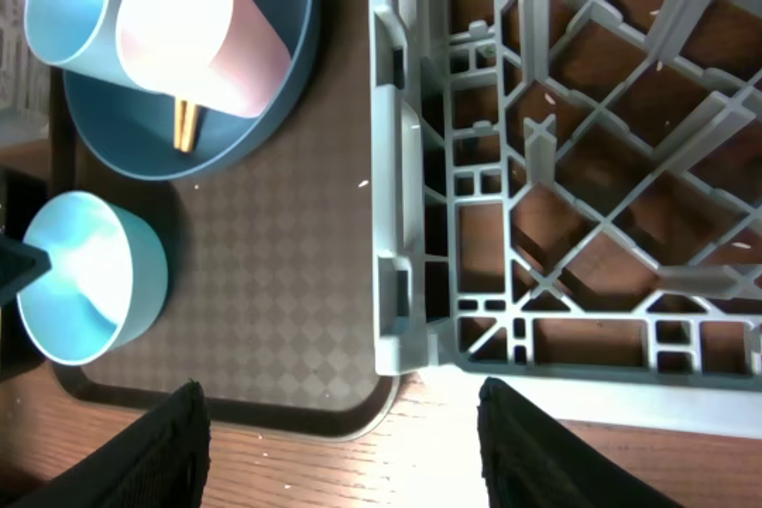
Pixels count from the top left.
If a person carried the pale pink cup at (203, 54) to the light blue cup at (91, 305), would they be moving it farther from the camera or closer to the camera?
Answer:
Farther.
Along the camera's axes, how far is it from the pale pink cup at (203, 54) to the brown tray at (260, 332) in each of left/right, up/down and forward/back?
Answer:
Right by 1.5 cm / down by 15.1 cm / forward by 8.1 cm.
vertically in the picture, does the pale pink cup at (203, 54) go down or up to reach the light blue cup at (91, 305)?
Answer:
Down.
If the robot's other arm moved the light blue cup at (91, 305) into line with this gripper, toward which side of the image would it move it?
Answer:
Right.
